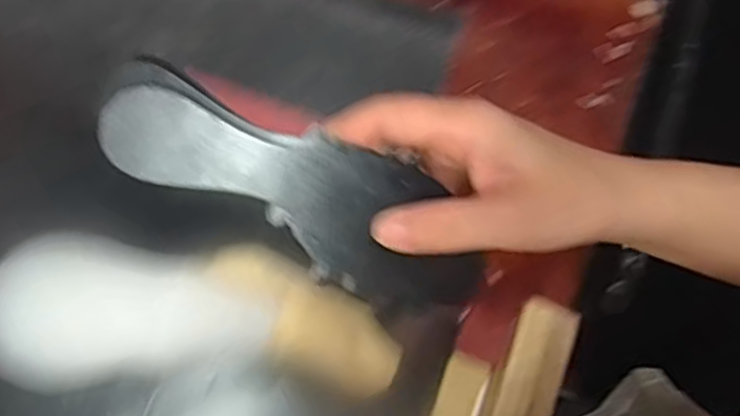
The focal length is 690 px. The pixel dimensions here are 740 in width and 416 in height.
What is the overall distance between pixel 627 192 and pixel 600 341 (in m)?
0.433

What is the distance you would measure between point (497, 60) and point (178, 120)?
10.76 inches

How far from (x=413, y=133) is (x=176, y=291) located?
0.156 metres

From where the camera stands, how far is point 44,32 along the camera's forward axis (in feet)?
1.470

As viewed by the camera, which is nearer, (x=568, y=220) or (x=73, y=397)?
(x=568, y=220)

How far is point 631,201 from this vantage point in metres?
0.292

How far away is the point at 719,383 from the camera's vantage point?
656 mm

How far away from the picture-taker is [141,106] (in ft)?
0.885

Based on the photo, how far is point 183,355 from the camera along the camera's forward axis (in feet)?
1.150

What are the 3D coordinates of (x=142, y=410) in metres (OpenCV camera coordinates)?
(-0.114, 0.100, 0.338)

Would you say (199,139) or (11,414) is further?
(11,414)

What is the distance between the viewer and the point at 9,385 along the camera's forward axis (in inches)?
13.35

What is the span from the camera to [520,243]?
27.6 centimetres

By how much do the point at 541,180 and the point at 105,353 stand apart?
0.223m

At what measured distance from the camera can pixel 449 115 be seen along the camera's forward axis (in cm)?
28.4

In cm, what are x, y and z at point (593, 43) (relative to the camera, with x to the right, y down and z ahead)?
(15.2, -11.5, 49.4)

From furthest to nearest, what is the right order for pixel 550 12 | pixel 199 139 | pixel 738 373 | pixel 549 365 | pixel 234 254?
pixel 738 373 > pixel 550 12 > pixel 549 365 > pixel 234 254 > pixel 199 139

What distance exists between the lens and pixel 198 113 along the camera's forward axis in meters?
0.275

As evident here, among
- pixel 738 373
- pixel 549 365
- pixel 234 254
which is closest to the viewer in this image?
pixel 234 254

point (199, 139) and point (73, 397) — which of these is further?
point (73, 397)

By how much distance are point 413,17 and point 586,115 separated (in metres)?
0.135

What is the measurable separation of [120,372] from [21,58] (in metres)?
0.236

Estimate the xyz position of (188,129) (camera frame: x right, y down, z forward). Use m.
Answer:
(-0.075, -0.032, 0.275)
